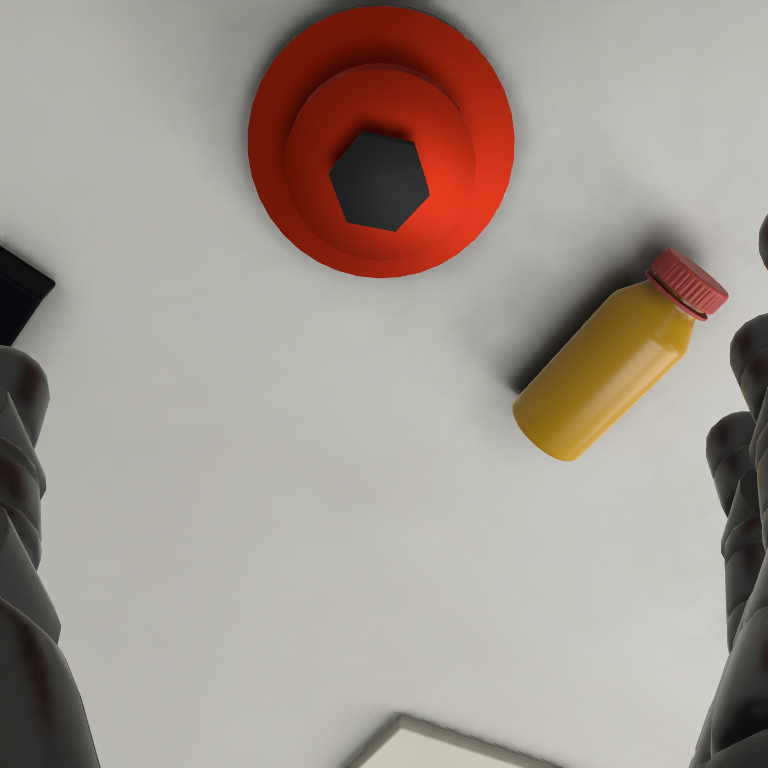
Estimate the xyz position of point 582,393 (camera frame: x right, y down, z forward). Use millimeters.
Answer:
(86, 4, 301)

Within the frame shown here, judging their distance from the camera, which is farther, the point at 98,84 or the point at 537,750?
the point at 537,750

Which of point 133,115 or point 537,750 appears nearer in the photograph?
point 133,115

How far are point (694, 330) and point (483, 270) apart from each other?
10.5cm

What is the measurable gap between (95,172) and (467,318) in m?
0.171

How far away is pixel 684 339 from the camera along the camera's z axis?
0.288 metres

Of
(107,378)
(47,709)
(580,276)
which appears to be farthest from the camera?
(107,378)

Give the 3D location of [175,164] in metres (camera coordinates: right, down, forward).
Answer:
(-0.085, -0.089, 0.284)

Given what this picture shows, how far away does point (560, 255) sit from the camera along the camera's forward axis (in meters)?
0.305

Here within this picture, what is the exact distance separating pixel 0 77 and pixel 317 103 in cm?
12.7

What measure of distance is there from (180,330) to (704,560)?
32.3 cm

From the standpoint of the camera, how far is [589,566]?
0.414 m

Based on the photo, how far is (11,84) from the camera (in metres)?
0.268

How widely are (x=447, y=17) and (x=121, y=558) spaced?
33.8 cm

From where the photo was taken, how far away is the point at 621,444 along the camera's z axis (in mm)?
363

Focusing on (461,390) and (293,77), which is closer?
(293,77)

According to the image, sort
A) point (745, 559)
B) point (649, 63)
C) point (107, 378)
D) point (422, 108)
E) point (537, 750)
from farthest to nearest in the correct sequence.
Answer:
1. point (537, 750)
2. point (107, 378)
3. point (649, 63)
4. point (422, 108)
5. point (745, 559)

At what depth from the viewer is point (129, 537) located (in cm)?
40.4

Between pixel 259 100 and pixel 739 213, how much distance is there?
202mm

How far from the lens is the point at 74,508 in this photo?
0.392 metres

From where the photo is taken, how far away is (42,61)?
26.3cm

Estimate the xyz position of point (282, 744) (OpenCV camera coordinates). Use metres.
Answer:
(-0.077, 0.272, 0.526)

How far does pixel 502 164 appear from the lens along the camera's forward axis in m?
0.273
